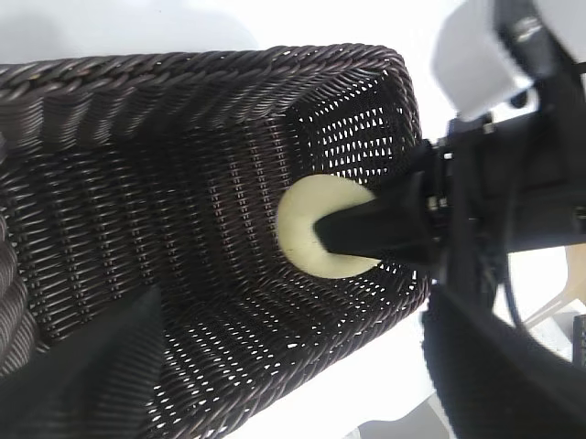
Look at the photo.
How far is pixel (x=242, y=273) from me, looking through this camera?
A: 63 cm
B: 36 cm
B
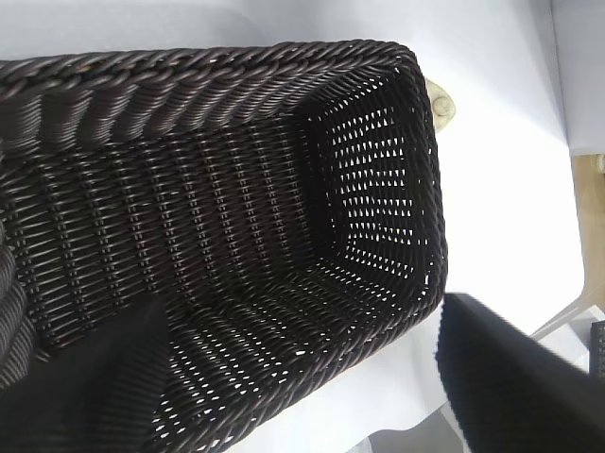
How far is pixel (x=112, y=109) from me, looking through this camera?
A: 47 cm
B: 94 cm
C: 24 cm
C
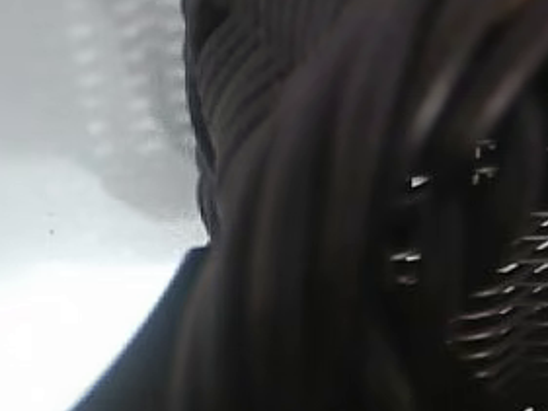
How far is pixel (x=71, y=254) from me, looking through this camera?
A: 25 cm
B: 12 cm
A
